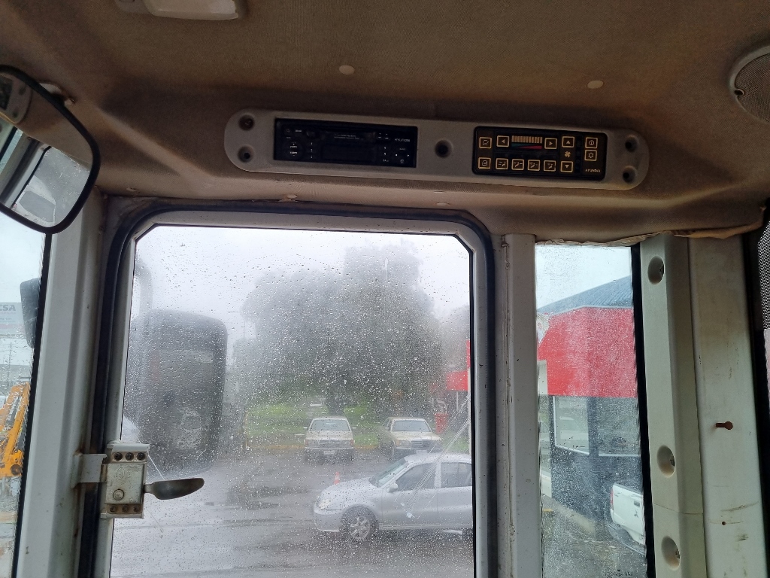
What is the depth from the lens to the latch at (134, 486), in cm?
73.6
